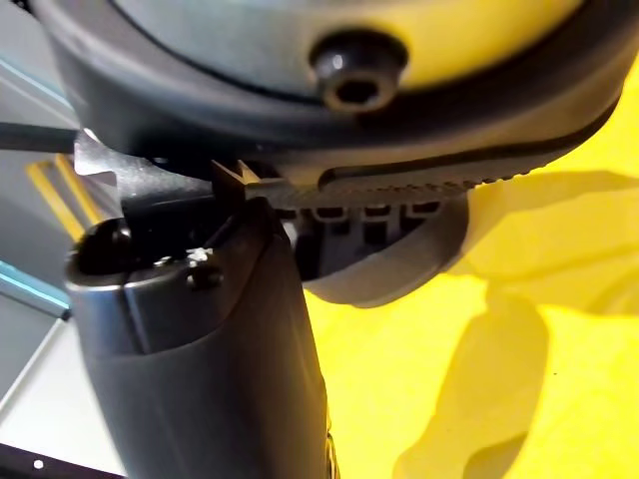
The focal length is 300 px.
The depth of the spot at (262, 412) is 0.06 m.
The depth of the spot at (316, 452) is 0.08 m.
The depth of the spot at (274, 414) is 0.07 m.
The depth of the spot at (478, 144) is 0.06 m.
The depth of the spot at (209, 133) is 0.06 m.
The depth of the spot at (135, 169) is 0.06 m.
